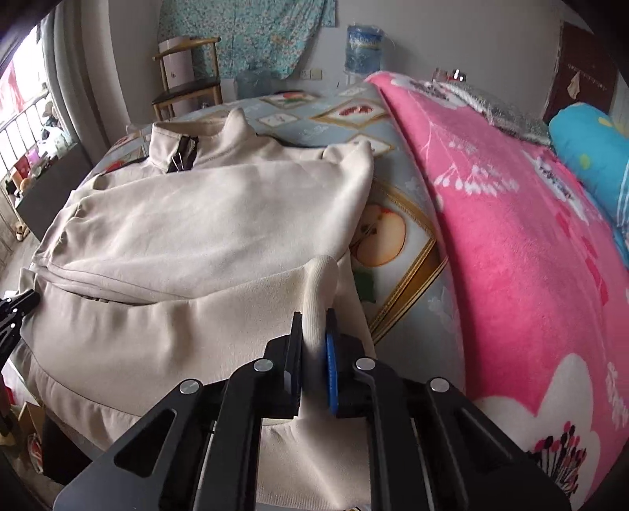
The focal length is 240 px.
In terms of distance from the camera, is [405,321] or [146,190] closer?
[405,321]

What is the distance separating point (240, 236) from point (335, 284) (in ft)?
0.312

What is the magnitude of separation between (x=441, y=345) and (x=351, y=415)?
10.8cm

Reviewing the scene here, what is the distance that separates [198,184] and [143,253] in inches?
3.95

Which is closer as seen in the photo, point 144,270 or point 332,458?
point 332,458

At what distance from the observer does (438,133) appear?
1.039ft

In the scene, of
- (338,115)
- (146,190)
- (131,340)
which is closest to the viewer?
(131,340)

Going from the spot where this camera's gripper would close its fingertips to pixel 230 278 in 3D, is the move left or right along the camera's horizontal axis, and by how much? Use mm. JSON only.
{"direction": "left", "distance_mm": 56}

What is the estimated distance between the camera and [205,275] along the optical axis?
157mm

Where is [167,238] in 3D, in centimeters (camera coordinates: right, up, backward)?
(-13.5, 2.1, -19.8)

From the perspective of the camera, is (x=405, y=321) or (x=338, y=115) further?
(x=338, y=115)

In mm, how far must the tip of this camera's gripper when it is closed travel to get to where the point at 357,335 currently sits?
27

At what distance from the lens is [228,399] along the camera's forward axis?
6.0 centimetres

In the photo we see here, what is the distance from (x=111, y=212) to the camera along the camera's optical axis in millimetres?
231

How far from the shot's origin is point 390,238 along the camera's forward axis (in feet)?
0.644

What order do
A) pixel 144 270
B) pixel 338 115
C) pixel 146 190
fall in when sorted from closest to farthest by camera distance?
pixel 144 270 < pixel 146 190 < pixel 338 115

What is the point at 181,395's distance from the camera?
0.060 meters

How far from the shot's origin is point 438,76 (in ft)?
2.413

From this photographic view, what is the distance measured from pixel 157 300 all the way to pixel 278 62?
195.0 centimetres

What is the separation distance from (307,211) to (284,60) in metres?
1.861

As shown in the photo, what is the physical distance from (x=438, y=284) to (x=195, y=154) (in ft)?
1.096

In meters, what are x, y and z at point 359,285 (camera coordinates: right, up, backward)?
(0.035, -0.019, -0.176)

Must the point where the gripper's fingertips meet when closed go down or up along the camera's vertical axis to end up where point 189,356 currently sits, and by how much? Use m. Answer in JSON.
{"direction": "down", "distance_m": 0.026}

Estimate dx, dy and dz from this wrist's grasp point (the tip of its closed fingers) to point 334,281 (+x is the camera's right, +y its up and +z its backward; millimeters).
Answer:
(12, 25, -5)

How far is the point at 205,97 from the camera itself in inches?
57.59

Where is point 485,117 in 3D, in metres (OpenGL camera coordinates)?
(0.458, 0.376, -0.431)

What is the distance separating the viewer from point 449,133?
319 millimetres
